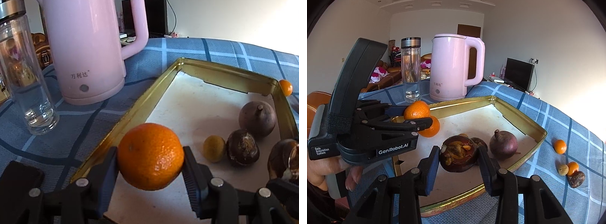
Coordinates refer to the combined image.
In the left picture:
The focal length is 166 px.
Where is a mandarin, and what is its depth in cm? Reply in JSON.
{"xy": [151, 156], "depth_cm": 9.2}
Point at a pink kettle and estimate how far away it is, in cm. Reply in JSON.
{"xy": [92, 38], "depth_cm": 23.6}
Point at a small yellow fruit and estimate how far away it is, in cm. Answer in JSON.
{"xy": [214, 149], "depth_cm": 16.1}
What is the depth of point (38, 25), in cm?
287.3
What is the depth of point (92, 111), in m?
0.26
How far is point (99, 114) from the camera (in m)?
0.24
